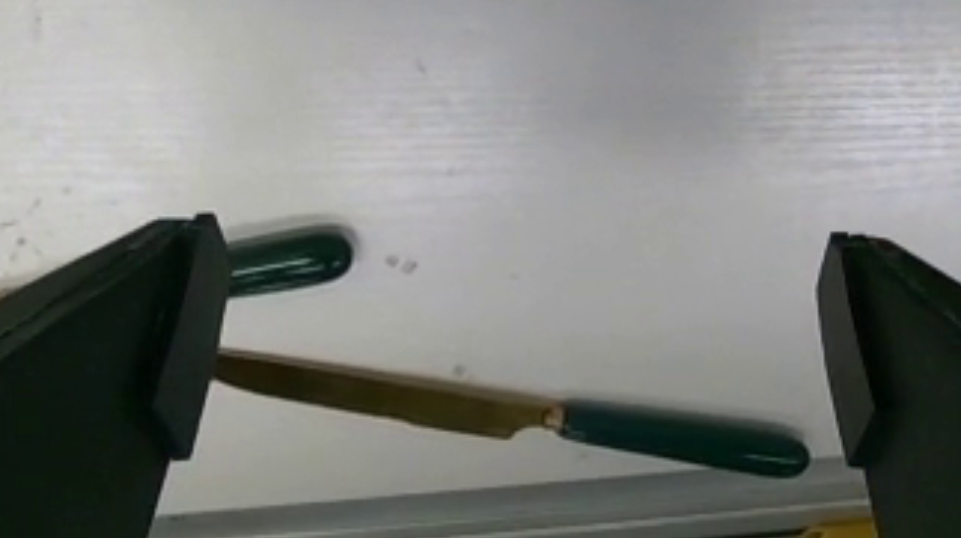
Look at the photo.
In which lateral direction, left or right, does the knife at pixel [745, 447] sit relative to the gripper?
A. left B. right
B
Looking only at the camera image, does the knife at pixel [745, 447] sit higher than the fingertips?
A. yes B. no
B
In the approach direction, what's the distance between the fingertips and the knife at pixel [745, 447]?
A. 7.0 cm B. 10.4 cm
A
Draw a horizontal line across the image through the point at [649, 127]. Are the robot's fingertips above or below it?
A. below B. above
A
